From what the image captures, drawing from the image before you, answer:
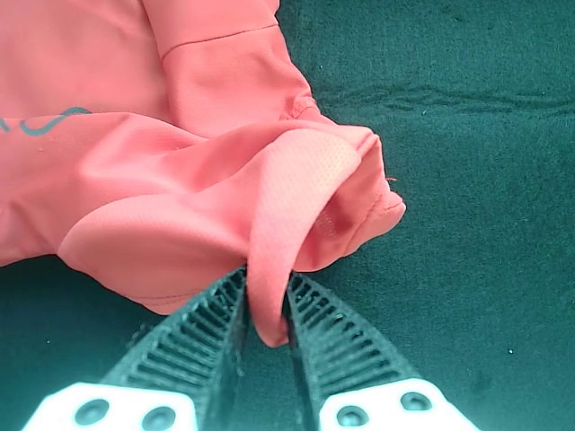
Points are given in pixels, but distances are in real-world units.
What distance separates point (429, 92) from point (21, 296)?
271 mm

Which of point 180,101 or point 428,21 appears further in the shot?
point 428,21

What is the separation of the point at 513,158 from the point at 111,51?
259 millimetres

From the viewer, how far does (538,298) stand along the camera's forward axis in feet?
0.862

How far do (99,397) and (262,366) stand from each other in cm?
16.1

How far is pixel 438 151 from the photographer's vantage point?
267 mm

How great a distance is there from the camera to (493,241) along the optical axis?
264 mm

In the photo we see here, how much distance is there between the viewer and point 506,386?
0.249 metres

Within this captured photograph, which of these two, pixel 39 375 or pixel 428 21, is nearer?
pixel 39 375

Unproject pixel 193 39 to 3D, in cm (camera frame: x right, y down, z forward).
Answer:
(-4.7, -8.9, 21.4)

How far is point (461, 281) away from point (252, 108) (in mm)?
166

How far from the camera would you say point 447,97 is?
275 millimetres

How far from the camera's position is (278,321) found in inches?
4.77

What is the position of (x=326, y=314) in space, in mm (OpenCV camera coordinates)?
(11, 27, 106)

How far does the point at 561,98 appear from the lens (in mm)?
291

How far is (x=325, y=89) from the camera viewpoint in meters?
0.261

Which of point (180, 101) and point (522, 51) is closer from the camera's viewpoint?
point (180, 101)

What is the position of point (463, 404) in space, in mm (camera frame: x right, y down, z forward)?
(107, 115, 242)

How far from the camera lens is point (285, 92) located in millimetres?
219

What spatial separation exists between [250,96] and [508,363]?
8.76 inches

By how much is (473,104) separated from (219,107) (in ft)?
0.578
